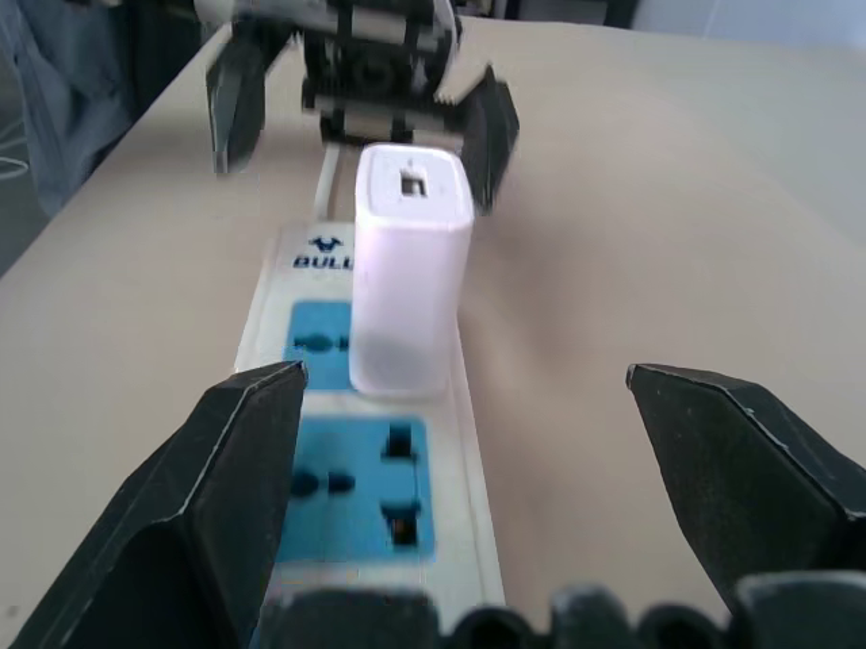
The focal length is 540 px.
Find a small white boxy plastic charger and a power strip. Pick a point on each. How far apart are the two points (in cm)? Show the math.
Small white boxy plastic charger: pixel (413, 196), depth ≈ 11.1 cm
Power strip: pixel (443, 557), depth ≈ 10.1 cm
Gap in the image plane ≈ 7.1 cm
Depth gap = 11.1 − 10.1 = 1.0 cm
Straight-line distance = √(gap in the image plane² + depth gap²) = √(7.1² + 1.0²) = 7.2 cm
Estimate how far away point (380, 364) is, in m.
0.121
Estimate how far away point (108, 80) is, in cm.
89.6
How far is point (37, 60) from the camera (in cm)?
86.0
